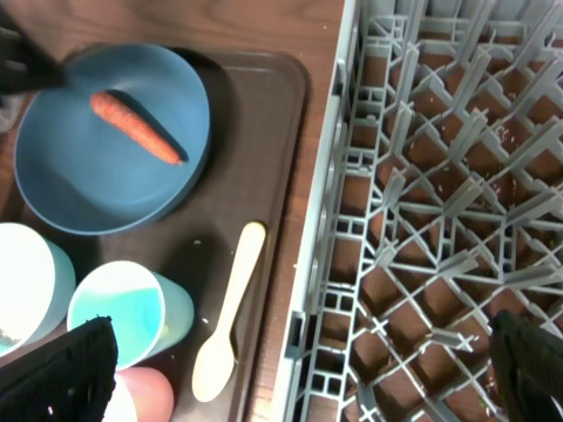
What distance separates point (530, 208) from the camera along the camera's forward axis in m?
0.283

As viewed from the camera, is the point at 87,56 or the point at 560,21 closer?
the point at 560,21

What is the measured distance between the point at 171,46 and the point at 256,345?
34.7cm

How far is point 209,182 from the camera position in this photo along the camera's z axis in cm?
39.0

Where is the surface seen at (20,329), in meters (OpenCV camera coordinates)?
(-0.253, 0.115, 0.376)

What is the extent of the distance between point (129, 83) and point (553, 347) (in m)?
0.451

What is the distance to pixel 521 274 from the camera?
0.953 feet

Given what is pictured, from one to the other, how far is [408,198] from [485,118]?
99 millimetres

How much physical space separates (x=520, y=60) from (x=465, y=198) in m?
0.178

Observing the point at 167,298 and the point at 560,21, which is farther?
the point at 560,21

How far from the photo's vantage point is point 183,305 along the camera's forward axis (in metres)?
0.328

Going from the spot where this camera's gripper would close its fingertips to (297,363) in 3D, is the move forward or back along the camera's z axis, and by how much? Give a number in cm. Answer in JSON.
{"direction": "forward", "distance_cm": 16.3}

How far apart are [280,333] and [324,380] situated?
0.176ft

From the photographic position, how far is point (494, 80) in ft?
1.141

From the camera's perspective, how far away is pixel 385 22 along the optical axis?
0.393 m

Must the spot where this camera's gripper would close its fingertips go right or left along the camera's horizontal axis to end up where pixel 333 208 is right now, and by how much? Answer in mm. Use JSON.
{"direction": "right", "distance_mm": 41}

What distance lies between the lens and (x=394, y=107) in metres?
0.363

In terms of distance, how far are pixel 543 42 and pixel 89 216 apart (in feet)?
1.583

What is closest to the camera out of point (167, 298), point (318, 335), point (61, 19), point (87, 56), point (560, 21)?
point (167, 298)

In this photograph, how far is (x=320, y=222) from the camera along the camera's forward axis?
0.285 metres

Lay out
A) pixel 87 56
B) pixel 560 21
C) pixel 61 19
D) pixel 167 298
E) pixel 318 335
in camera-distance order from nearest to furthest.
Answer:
pixel 167 298
pixel 318 335
pixel 560 21
pixel 87 56
pixel 61 19

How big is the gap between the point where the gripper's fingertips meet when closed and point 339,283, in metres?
0.243

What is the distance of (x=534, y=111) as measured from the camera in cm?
34.6

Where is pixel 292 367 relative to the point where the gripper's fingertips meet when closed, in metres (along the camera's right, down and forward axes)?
(0.004, 0.065, 0.146)

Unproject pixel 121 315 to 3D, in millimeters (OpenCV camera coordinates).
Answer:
(-137, 90, 331)

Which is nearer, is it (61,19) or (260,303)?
(260,303)

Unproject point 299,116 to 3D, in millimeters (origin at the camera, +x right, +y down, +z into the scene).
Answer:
(19, -97, 389)
